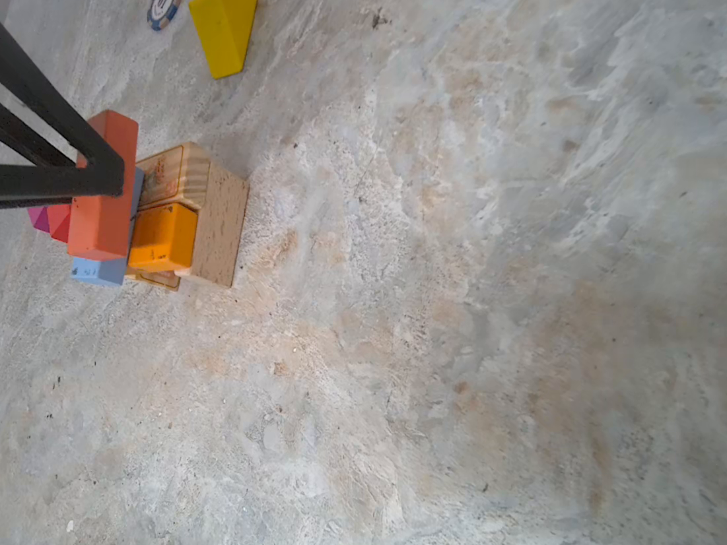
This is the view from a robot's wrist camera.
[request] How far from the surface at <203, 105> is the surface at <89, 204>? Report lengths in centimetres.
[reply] around 13.4 cm
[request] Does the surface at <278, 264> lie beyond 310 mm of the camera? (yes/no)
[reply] no
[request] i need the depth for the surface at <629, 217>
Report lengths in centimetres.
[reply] around 16.2 cm
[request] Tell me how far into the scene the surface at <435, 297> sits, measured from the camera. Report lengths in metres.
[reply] around 0.188 m
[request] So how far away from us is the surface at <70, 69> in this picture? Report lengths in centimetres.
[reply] around 44.2 cm
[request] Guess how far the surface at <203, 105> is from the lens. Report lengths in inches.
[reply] around 12.2 in
